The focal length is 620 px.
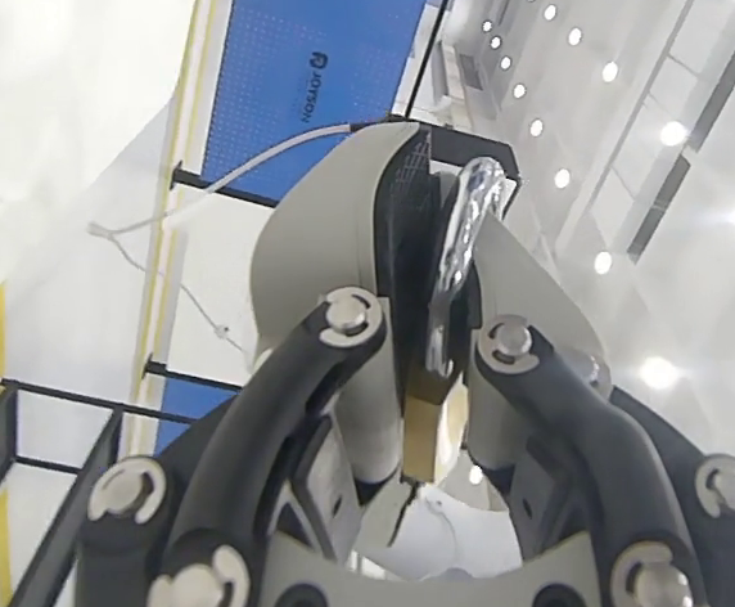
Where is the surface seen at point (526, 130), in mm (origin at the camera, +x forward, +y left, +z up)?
(10964, -2951, 3193)

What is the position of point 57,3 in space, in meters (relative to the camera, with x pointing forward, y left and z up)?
(0.343, 0.178, 0.169)

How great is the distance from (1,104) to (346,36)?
2.90 meters

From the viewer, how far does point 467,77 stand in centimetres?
1172.5

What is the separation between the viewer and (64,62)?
15.10 inches

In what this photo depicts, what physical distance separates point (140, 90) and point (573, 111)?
418.64 inches

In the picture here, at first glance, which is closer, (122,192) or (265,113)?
(122,192)

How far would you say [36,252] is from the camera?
7.282 ft

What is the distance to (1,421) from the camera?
2234 mm

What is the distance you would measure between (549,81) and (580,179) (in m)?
2.16

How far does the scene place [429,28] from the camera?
114.28 inches

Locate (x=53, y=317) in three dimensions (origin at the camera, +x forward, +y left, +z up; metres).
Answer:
(2.539, 1.204, -0.044)

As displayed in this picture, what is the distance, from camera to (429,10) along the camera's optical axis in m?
2.86

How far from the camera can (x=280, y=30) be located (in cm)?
299.1

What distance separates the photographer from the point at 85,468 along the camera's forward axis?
2.11 meters

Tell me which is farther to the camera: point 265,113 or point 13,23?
point 265,113

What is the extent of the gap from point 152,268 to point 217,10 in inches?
61.23

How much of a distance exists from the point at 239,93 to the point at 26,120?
3075mm

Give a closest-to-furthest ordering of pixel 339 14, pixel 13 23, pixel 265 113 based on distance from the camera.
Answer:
pixel 13 23
pixel 339 14
pixel 265 113

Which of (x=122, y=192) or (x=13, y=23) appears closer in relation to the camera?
(x=13, y=23)

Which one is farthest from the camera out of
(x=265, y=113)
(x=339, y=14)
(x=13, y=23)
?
(x=265, y=113)

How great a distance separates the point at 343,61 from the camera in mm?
3044

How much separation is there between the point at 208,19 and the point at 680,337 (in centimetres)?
724.7
